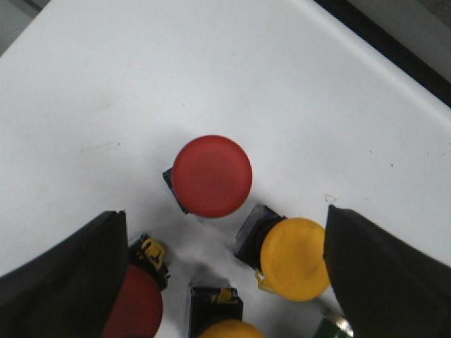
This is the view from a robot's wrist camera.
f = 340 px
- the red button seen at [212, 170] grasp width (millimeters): 38
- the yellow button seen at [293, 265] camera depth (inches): 6.6
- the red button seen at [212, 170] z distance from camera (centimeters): 16.1
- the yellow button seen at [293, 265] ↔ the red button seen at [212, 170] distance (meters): 0.060
